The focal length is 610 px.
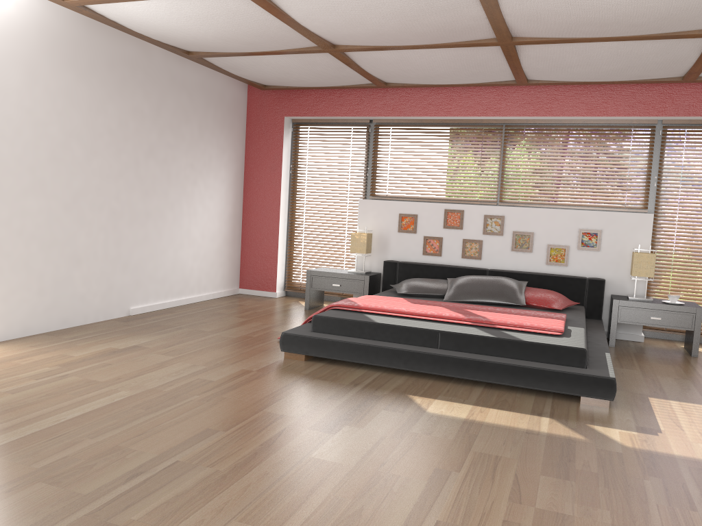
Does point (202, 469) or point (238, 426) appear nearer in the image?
point (202, 469)

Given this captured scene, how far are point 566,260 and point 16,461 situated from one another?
4945mm

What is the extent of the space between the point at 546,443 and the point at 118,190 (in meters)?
4.07

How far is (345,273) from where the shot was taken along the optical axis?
20.5ft

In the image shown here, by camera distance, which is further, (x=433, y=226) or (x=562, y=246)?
(x=433, y=226)

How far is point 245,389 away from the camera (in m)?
3.53

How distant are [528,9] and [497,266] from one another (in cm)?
294

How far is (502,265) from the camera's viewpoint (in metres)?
6.11

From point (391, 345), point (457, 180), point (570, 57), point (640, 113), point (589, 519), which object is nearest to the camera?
point (589, 519)

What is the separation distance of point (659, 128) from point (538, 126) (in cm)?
111

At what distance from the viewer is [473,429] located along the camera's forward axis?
3.07 metres

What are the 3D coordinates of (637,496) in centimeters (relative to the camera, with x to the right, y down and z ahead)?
(114, 93, 242)

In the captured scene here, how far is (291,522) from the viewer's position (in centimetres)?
206

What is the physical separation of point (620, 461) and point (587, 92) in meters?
4.12

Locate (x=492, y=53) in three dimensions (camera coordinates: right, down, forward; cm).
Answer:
(112, -166, 480)

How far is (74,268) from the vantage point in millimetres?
4892

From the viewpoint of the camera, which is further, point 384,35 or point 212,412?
point 384,35

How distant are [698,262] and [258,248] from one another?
461 centimetres

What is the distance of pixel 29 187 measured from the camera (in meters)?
4.43

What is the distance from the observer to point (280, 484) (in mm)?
2344

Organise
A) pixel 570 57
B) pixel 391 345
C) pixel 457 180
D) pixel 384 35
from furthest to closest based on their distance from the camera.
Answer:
pixel 457 180 > pixel 570 57 > pixel 384 35 > pixel 391 345

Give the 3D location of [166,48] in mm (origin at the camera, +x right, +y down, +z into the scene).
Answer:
(-1581, -1840, 5222)

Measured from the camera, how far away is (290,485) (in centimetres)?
234
